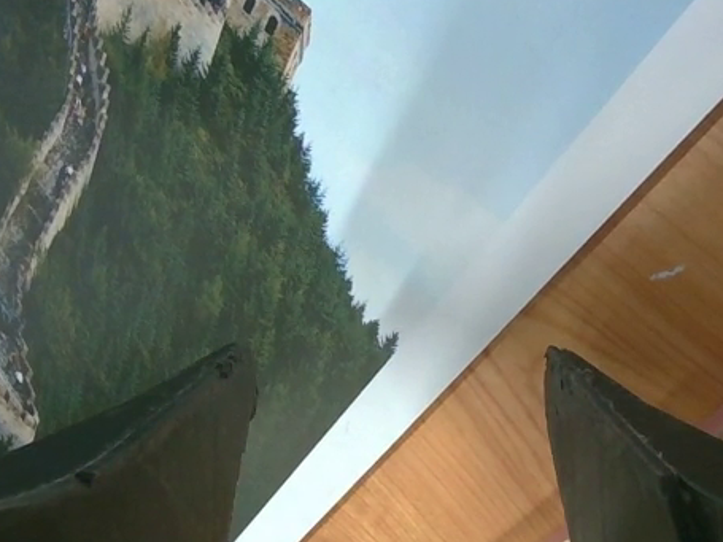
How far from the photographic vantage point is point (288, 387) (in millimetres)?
206

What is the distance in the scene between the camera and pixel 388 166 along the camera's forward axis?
167 mm

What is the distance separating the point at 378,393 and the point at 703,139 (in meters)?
0.10

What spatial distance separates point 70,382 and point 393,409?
161 millimetres

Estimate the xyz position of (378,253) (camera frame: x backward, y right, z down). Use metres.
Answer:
(-0.175, 0.005, -0.004)

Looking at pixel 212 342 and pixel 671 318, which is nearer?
pixel 671 318

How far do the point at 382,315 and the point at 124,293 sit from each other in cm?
11.3

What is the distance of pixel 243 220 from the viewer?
0.667 ft

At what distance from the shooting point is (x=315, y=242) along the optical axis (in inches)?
7.37

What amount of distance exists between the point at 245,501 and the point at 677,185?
0.560 feet

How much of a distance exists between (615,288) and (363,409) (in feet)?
0.26

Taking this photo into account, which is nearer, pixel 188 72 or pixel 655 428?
pixel 655 428

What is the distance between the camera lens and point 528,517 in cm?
16.5

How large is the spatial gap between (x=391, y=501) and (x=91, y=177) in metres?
0.15

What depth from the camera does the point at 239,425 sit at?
0.455 ft

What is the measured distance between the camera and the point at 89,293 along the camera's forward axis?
26.2 centimetres

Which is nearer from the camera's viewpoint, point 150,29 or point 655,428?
point 655,428

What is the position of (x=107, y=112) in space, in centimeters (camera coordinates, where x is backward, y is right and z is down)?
(-23.4, -8.3, -5.2)

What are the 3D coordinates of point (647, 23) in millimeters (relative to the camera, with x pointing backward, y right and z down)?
(-124, 54, -47)

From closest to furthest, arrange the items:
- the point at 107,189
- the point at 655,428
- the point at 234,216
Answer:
1. the point at 655,428
2. the point at 234,216
3. the point at 107,189

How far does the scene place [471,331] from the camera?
0.16 meters

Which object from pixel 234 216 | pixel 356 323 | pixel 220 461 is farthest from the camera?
pixel 234 216

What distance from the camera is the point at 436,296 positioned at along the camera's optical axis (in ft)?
0.55
